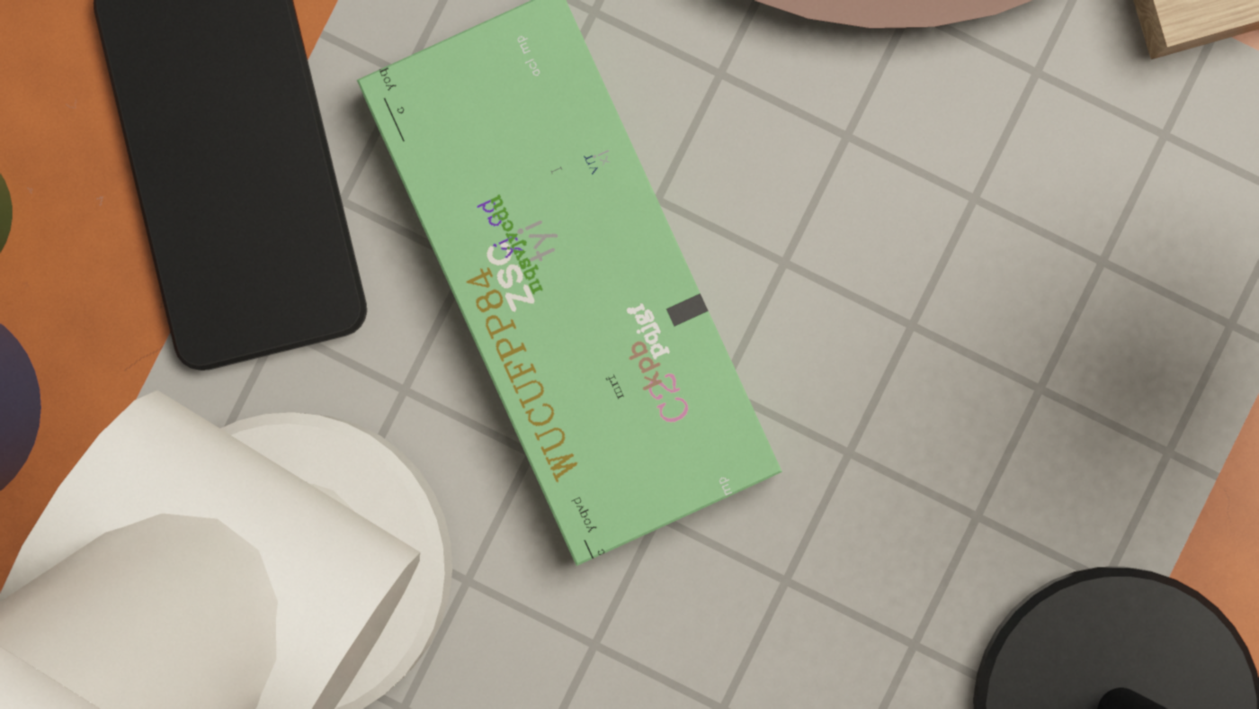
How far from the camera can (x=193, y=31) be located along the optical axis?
768 millimetres

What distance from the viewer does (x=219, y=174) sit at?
766 millimetres

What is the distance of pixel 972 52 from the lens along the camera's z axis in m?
0.77

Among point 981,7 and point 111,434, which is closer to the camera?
point 111,434

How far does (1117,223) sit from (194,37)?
341 mm

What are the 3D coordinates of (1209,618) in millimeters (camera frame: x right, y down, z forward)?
(204, 93, 747)

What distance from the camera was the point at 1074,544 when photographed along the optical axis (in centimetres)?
76.3

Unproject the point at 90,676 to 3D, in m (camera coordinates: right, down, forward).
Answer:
(-0.120, 0.072, 0.473)

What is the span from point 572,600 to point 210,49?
0.24 m

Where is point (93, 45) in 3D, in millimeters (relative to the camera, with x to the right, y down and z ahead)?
(-196, -113, 777)

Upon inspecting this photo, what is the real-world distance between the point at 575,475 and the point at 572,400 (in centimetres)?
2.6

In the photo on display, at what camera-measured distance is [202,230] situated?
0.77 meters

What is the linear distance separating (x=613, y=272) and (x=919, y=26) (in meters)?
0.14

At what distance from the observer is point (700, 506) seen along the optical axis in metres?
0.74

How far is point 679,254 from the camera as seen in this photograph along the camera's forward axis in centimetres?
74.7

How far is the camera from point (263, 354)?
0.76m

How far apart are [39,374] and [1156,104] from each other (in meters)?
0.42

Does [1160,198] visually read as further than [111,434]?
Yes

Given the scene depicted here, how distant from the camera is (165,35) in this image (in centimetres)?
76.8

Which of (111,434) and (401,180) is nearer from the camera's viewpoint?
(111,434)

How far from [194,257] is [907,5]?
10.67 inches
